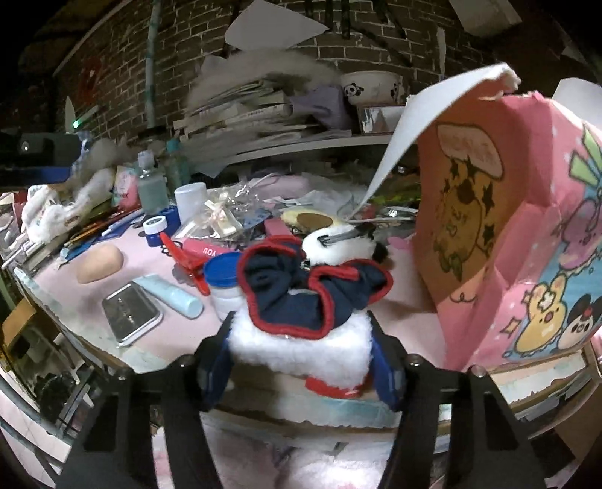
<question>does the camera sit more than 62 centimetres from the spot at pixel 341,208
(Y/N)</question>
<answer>N</answer>
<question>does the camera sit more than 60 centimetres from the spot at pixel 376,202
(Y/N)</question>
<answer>N</answer>
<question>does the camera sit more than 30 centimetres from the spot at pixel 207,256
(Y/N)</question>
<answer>N</answer>
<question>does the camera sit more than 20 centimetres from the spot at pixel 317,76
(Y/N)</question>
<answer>Y</answer>
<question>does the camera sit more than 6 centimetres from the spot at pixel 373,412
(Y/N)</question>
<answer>Y</answer>
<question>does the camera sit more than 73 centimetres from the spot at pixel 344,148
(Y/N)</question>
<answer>N</answer>
